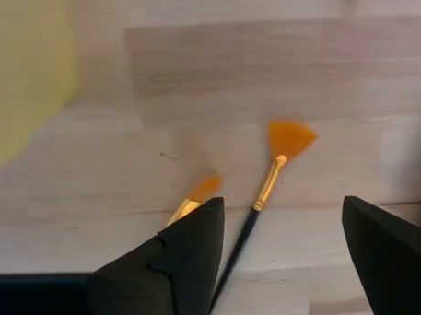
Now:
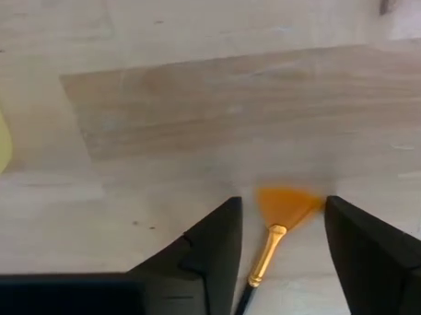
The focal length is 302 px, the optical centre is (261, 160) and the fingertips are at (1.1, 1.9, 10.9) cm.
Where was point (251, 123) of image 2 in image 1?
[261, 72]
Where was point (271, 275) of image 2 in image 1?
[272, 202]
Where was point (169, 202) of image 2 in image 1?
[192, 135]
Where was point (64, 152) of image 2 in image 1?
[115, 89]
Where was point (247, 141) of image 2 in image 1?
[257, 85]
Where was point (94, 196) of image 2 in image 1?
[133, 129]
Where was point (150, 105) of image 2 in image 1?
[187, 54]
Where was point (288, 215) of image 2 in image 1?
[290, 146]
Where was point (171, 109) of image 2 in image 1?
[202, 58]
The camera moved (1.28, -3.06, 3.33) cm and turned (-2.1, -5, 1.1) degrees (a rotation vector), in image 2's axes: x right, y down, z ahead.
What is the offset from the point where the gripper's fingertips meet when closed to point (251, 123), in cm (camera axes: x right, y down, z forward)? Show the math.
In image 1: (261, 72)
Lens distortion: small
Corrected for the turn = (261, 72) rotated by (2.1, 5, -1.1) degrees = (286, 59)
Parallax in y = 59 - 123 = -64 px
Pixels from centre = 59 - 160 = -101 px
Depth = (focal length · move down - pixels from centre · move ahead) / parallax = (302 · (-3.06) - (-101) · 3.33) / (-64) = (-924.12 - (-336.33)) / (-64) = -587.79 / (-64) = 9.2 cm
Right of the camera = (x - centre x) · depth / focal length = (251 - 261) · 9.2 / 302 = -0.3 cm
Down from the camera = (y - centre y) · depth / focal length = (123 - 160) · 9.2 / 302 = -1.1 cm
From the fingertips = (right, down, depth) - fingertips = (-0.3, -1.1, 9.2) - (1.1, 1.9, 10.9) = (-1.4, -3.0, -1.7) cm
Would closing now pinch that exact spot? no
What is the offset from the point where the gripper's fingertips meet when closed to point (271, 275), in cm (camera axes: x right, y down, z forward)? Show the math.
In image 1: (272, 202)
Lens distortion: small
Corrected for the turn = (272, 202) rotated by (2.1, 5, -1.1) degrees = (299, 191)
Parallax in y = 191 - 275 = -84 px
Pixels from centre = 191 - 160 = 31 px
Depth = (focal length · move down - pixels from centre · move ahead) / parallax = (302 · (-3.06) - 31 · 3.33) / (-84) = (-924.12 - 103.23) / (-84) = -1027.35 / (-84) = 12.2 cm
Right of the camera = (x - centre x) · depth / focal length = (271 - 261) · 12.2 / 302 = 0.4 cm
Down from the camera = (y - centre y) · depth / focal length = (275 - 160) · 12.2 / 302 = 4.6 cm
From the fingertips = (right, down, depth) - fingertips = (0.4, 4.6, 12.2) - (1.1, 1.9, 10.9) = (-0.7, 2.7, 1.3) cm
Would closing now pinch that exact spot? no
